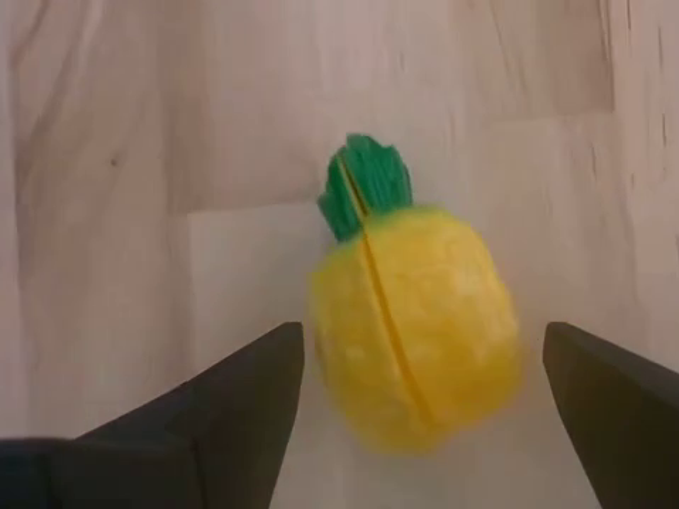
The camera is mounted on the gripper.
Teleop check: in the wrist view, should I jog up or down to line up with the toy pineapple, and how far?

1 centimetre up

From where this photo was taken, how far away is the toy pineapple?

10 centimetres

